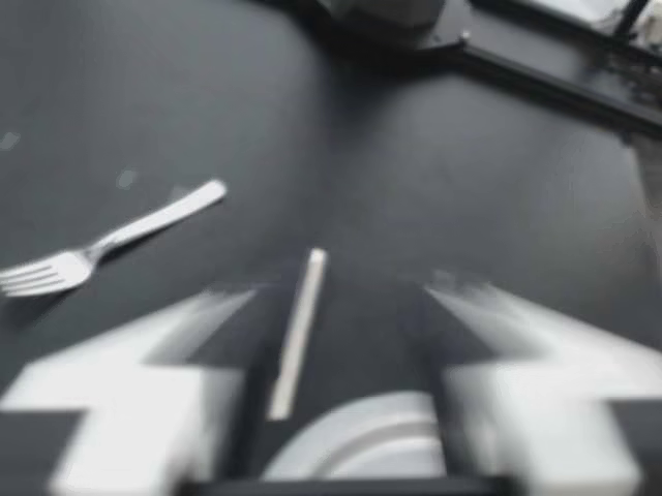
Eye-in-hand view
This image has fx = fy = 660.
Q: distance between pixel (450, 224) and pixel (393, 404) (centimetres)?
It comes to 19.6 cm.
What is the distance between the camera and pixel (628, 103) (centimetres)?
About 78.0 cm from the camera.
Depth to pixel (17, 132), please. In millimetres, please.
499 mm.
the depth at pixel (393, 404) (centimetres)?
I'd estimate 43.2 cm.
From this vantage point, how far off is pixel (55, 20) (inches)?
Around 23.4 in.
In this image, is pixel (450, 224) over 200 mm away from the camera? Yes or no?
yes
